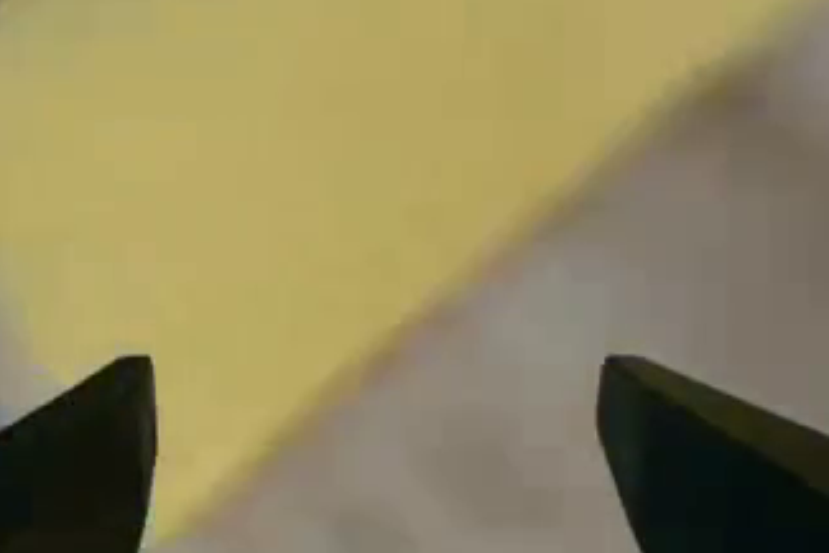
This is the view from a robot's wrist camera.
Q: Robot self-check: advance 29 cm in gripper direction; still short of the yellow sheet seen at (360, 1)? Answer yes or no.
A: No
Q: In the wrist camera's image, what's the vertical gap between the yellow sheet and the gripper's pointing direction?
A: Up: 3.9 cm
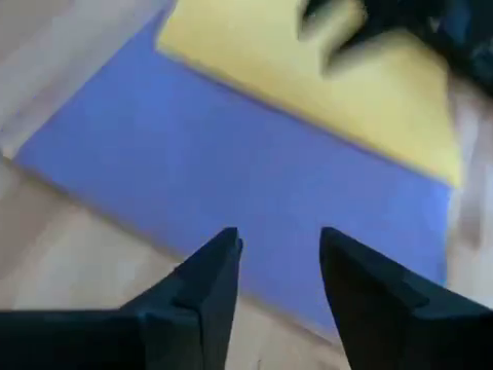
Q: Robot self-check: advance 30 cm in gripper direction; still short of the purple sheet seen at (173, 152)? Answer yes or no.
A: No
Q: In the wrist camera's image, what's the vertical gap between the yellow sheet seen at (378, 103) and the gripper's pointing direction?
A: Up: 2.3 cm
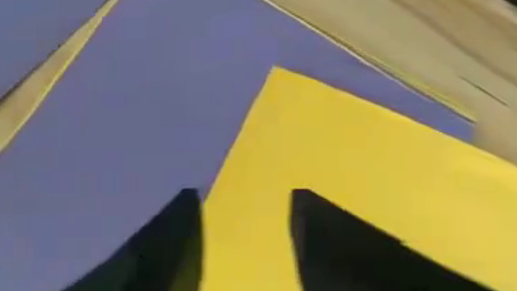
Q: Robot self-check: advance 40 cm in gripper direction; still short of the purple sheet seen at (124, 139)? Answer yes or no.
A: No
